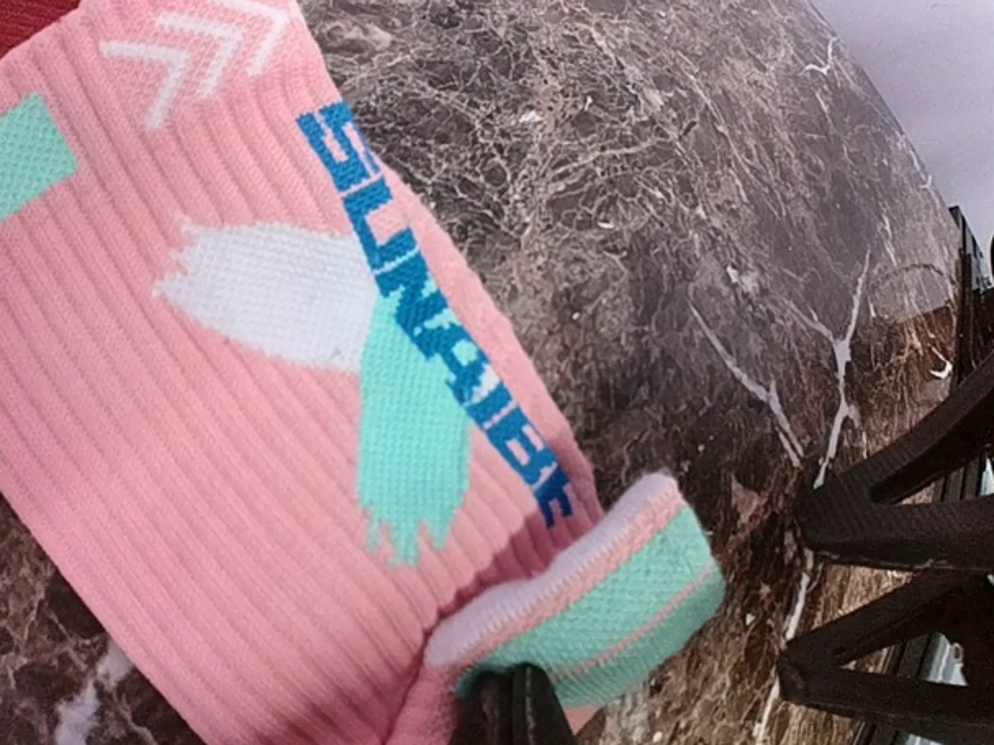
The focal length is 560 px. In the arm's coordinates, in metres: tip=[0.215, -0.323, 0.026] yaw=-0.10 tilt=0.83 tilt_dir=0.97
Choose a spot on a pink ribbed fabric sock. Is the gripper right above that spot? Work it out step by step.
Pink ribbed fabric sock: pixel (277, 437)
Going straight down, the gripper lands at: (464, 669)
Gap right in the picture ~ -0.041 m
Gap up in the picture ~ 0.042 m
Picture right, in the arm's axes = (cos(yaw), sin(yaw)) = (cos(-0.10), sin(-0.10)) = (0.995, -0.100)
Picture up, in the arm's axes = (-sin(yaw), cos(yaw)) = (0.100, 0.995)
Move = gap right * picture right + gap up * picture up = -0.041 * (0.995, -0.100) + 0.042 * (0.100, 0.995) = (-0.037, 0.046) m
New position = tip + move = (0.215, -0.323) + (-0.037, 0.046) = (0.178, -0.277) m
Distance to move = sqrt((-0.037)**2 + 0.046**2) = 0.059 m
Lined up (within 0.02 m)? 0.059 >= 0.02, so no
